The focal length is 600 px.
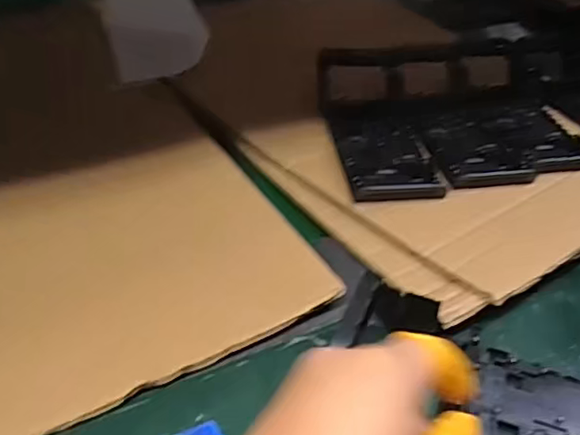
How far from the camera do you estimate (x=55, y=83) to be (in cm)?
81.5

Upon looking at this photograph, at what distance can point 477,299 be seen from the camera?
1.229 feet

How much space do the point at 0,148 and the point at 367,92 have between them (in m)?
0.431

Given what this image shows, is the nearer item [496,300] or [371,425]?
[371,425]

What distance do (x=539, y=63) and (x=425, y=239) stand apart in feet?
1.181

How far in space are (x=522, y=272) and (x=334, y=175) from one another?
0.181 metres

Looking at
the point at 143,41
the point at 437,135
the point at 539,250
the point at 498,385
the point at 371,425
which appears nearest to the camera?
the point at 371,425

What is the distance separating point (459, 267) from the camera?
400 mm

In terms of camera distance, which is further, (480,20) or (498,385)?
(480,20)

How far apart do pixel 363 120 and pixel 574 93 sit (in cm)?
26.9

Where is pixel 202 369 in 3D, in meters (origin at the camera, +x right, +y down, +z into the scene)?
(-0.050, 0.089, 0.358)

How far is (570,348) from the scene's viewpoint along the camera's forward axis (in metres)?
0.366

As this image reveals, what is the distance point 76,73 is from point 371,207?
522mm

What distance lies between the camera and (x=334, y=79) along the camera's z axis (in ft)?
1.980

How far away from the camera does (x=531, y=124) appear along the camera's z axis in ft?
1.904

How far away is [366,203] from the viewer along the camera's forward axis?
1.550ft

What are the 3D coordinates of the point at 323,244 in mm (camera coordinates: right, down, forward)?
(27, 21, 457)

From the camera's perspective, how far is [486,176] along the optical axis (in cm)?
49.2

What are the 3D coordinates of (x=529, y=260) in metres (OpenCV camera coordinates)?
(0.168, 0.030, 0.401)

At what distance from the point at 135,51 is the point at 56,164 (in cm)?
22.3

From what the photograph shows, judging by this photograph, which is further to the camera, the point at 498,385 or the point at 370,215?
the point at 370,215

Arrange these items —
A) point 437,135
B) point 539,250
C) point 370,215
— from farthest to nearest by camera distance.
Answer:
point 437,135
point 370,215
point 539,250

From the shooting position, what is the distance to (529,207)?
1.502 feet
